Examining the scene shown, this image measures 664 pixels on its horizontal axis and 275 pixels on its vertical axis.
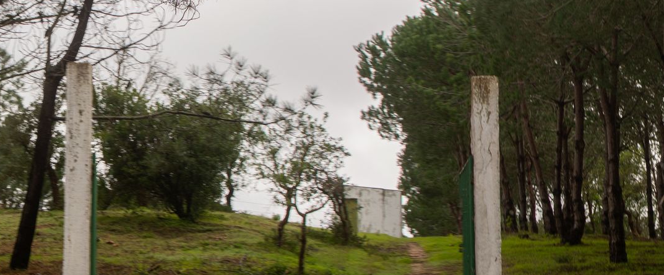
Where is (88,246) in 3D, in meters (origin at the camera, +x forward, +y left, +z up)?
(7.97, 2.26, -1.01)

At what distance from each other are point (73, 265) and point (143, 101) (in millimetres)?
13776

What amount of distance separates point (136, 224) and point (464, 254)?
14.7 meters

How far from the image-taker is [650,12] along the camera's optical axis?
1710 centimetres

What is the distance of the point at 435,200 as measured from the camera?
5307 cm

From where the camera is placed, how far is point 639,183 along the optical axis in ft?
158

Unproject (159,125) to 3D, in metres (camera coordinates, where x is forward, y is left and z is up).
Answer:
(21.67, 4.32, 0.30)

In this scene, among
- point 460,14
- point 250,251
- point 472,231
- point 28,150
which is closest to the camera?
point 472,231

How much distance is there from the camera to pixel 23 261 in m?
13.7

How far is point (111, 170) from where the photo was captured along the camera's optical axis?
72.9 ft

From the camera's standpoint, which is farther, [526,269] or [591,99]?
[591,99]

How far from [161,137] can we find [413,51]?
10620mm

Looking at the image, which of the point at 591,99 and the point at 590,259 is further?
the point at 591,99

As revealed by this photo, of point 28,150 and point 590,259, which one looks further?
point 28,150

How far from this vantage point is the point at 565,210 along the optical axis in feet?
85.8

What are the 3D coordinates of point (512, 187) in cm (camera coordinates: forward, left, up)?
(5039, -1027, -286)

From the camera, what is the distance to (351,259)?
69.4 ft

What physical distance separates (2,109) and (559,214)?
63.7ft

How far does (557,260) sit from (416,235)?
39015 mm

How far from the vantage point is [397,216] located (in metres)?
39.2

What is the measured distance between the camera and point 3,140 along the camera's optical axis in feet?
95.8

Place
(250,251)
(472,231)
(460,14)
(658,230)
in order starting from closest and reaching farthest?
(472,231) < (250,251) < (460,14) < (658,230)

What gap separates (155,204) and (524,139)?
17867mm
